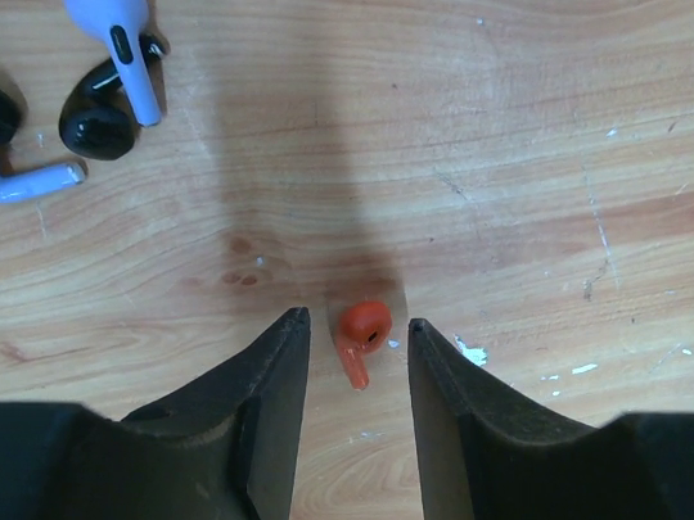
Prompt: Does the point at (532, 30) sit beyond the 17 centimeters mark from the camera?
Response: No

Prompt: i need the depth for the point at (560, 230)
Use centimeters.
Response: 14.9 centimeters

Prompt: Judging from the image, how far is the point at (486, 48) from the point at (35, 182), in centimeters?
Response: 11.7 centimeters

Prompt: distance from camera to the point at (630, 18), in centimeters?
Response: 12.4 centimeters

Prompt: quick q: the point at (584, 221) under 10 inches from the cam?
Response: Yes

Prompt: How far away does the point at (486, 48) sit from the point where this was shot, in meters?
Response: 0.124 meters

